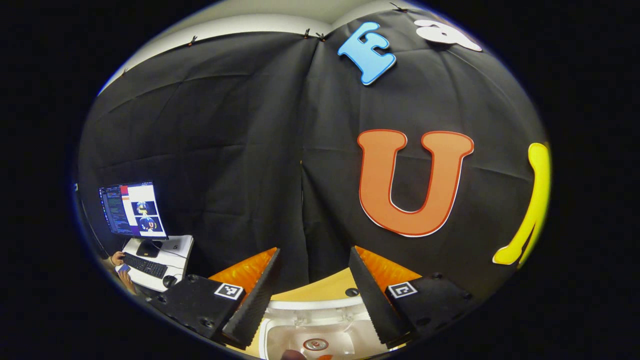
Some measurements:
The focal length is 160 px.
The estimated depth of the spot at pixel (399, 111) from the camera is 33 centimetres.
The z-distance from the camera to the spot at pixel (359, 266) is 11 centimetres.
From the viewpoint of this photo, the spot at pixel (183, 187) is 55 centimetres away.
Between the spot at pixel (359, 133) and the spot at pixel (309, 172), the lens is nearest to the spot at pixel (359, 133).
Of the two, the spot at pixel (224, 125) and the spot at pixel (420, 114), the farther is the spot at pixel (224, 125).
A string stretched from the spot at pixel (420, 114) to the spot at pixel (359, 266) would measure 38 centimetres.
